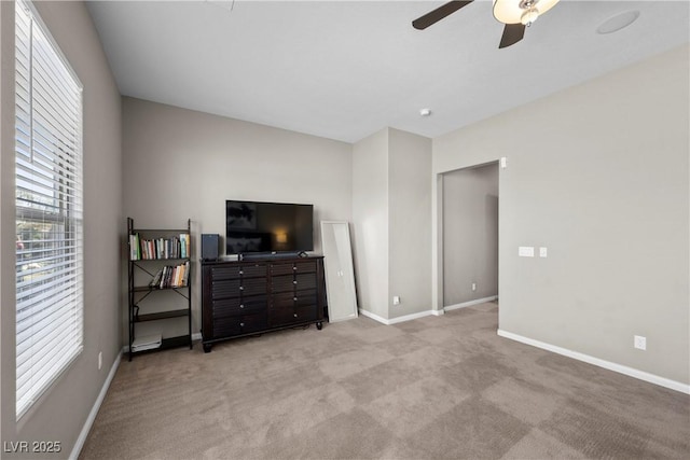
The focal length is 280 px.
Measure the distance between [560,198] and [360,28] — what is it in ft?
8.73

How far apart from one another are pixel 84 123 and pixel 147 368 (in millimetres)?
2217

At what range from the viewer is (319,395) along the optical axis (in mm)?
2225

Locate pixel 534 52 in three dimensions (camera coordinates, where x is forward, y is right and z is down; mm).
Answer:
(2377, 1616, -1519)

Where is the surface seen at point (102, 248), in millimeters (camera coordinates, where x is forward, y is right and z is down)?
(2271, -1976, 150)

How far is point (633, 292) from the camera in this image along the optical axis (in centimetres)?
253

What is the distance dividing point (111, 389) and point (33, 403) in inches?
56.6

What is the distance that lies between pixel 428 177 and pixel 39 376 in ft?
14.8

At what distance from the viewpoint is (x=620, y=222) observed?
2.60 meters

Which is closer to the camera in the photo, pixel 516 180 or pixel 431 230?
pixel 516 180

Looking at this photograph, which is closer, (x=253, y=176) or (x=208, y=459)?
(x=208, y=459)

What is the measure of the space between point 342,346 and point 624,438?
7.58ft

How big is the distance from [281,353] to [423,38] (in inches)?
128

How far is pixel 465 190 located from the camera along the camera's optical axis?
4.95 meters

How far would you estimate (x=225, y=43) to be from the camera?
229cm

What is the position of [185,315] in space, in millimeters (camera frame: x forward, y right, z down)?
(3182, -1818, 974)

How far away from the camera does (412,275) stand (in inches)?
169

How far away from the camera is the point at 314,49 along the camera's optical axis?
7.70 feet

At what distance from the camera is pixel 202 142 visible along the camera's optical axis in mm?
3549

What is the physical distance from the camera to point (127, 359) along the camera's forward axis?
2.90 metres

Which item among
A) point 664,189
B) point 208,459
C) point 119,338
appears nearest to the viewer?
point 208,459

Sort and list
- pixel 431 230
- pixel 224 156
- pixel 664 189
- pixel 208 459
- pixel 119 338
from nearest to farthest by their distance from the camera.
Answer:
pixel 208 459 → pixel 664 189 → pixel 119 338 → pixel 224 156 → pixel 431 230

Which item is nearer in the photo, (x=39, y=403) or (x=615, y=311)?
(x=39, y=403)
